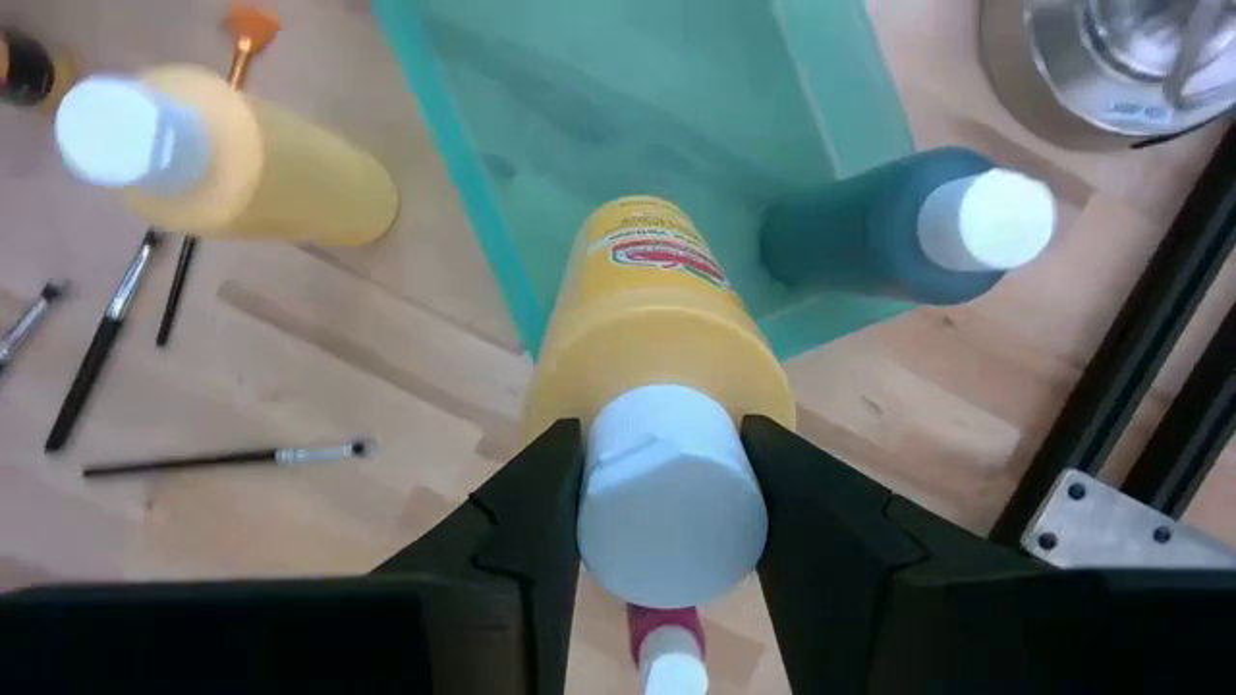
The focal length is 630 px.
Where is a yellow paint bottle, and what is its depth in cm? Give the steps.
Pixel: (221, 165)
Edges: (191, 235), (258, 100)
Apparent size = √((258 - 191)² + (235 - 100)²) = 151 px
Real size ≈ 4.7 cm
Depth = focal length × real size / apparent size = 630 × 4.7 / 151 = 19.6 cm
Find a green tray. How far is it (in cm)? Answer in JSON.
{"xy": [715, 105], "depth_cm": 32.3}
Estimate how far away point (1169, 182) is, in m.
0.335
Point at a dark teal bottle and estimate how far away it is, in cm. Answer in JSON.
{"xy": [916, 230], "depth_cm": 18.7}
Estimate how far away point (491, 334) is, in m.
0.333
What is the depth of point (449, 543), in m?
0.064
